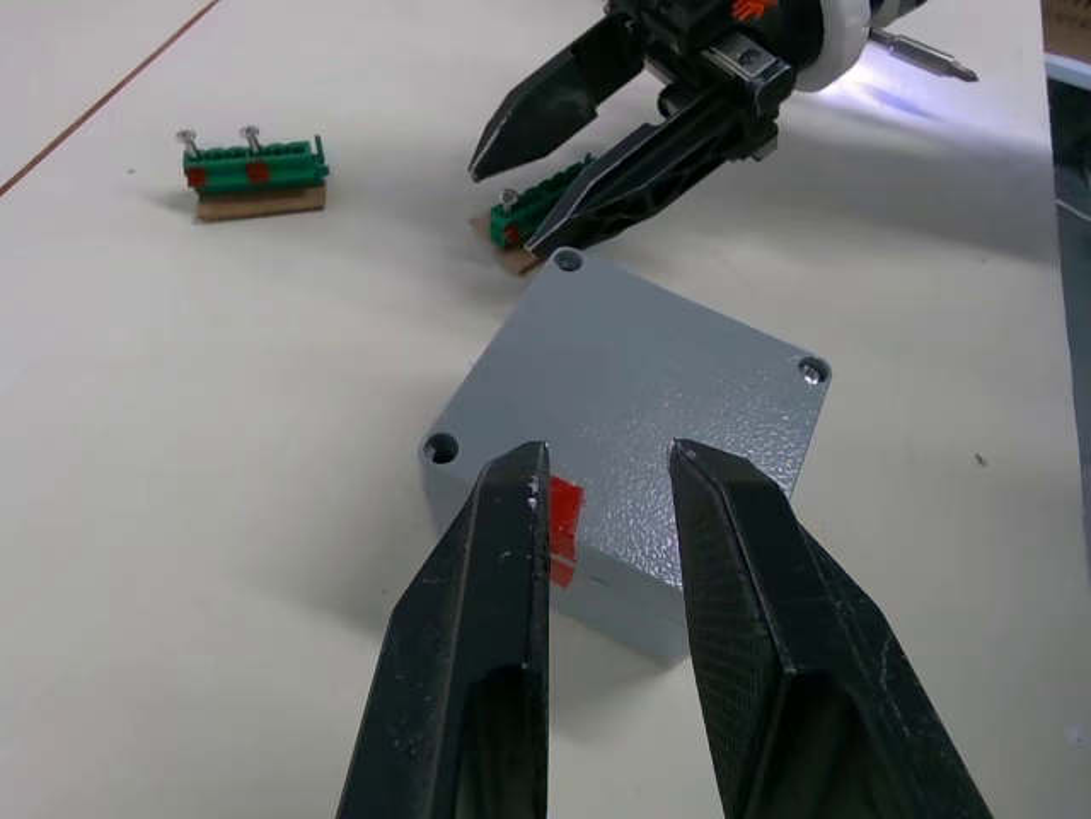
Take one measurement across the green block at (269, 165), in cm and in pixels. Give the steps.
True size ≈ 4.8 cm
Endpoints: (186, 175), (324, 160)
Size in pixels = sqrt((324 - 186)^2 + (175 - 160)^2) = 139 px
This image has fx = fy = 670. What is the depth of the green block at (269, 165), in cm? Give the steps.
Depth = focal length * true size / size in pixels = 670 * 4.8 / 139 = 23.1 cm
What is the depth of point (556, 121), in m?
0.24
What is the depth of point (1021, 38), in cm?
36.5
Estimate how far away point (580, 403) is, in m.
0.16
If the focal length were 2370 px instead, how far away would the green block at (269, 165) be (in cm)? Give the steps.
Depth = focal length * true size / size in pixels = 2370 * 4.8 / 139 = 81.8 cm
